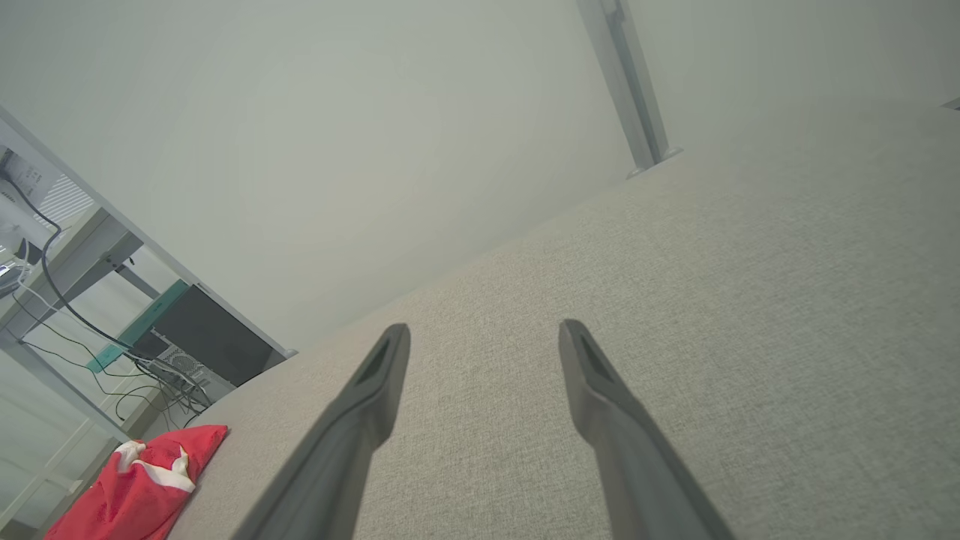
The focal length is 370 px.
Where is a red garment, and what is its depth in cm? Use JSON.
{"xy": [128, 508], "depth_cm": 35.7}
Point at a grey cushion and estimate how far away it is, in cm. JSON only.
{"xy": [754, 271], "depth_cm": 23.6}
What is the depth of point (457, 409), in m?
0.281
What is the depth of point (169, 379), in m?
1.220
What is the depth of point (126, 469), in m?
0.383
